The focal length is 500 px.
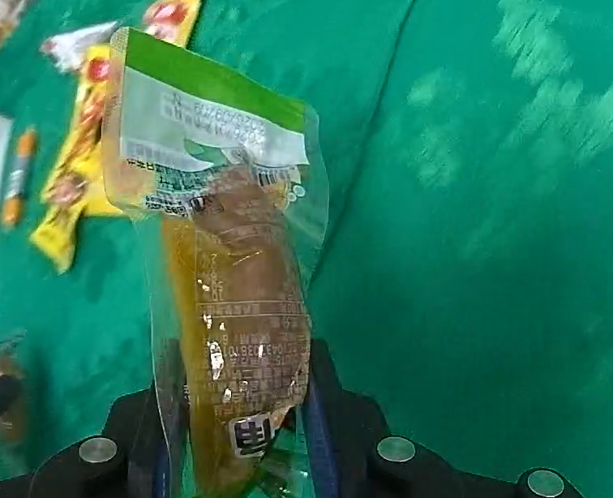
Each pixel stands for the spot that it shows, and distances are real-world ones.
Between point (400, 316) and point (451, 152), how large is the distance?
59 millimetres

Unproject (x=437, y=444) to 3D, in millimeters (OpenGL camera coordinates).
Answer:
(43, -62, -150)

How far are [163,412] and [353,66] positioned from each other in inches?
6.54

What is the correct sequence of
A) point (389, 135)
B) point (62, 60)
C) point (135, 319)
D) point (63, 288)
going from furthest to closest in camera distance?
point (62, 60) > point (63, 288) > point (135, 319) > point (389, 135)

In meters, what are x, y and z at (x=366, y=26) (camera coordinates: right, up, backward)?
(0.028, 0.096, -0.204)

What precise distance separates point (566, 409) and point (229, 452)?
0.099 meters

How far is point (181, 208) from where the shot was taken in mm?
99

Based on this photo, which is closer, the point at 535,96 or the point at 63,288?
the point at 535,96

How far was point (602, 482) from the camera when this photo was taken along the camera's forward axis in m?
0.116

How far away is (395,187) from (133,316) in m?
0.156

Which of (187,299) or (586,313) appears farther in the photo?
(586,313)

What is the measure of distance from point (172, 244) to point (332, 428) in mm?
47

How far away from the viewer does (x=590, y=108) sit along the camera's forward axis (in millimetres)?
141

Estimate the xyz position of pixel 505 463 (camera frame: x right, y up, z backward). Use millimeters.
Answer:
(62, -65, -135)

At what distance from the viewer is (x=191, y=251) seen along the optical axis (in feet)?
0.319

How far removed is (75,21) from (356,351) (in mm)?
440

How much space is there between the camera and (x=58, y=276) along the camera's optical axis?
0.318m

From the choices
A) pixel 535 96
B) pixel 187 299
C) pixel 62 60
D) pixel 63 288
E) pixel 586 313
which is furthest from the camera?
pixel 62 60

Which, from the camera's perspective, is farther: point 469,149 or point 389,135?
point 389,135

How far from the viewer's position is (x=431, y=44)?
0.599 feet

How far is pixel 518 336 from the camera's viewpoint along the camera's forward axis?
0.143m

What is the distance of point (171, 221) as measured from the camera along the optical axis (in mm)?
97

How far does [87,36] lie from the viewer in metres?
0.347
